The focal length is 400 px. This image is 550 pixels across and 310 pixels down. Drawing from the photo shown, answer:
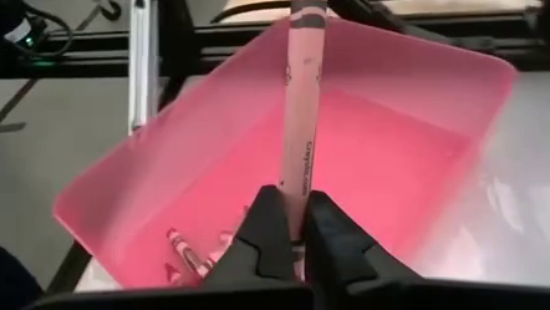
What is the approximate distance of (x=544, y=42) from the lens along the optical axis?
348 mm

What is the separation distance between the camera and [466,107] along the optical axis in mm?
311

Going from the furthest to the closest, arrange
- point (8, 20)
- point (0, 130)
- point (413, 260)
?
point (0, 130)
point (8, 20)
point (413, 260)

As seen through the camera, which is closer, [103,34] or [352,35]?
[352,35]

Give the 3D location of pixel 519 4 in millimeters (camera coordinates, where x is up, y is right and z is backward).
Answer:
(142, 230, -383)

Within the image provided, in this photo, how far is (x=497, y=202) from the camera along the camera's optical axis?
315 millimetres

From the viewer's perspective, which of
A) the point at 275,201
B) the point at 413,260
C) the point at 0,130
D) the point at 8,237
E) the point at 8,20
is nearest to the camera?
the point at 275,201

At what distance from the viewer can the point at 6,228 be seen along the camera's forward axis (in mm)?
1311

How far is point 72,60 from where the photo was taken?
0.439 meters

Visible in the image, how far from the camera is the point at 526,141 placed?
0.350 meters

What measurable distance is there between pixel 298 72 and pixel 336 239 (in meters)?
0.037

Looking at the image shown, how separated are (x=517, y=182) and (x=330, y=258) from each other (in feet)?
1.020

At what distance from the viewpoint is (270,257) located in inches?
2.68

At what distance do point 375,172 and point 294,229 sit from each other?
0.799 ft

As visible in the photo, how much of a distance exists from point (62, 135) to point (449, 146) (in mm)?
1668

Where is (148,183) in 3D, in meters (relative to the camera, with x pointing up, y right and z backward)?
(-0.022, -0.098, -0.308)

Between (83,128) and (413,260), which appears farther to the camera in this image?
(83,128)

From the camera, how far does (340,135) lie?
13.79 inches

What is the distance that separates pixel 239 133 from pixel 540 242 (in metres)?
0.247

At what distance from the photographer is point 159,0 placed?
355mm

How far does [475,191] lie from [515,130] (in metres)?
0.081

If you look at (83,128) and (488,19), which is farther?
(83,128)

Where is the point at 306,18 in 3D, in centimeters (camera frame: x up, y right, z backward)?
(2.9, 0.7, -8.6)
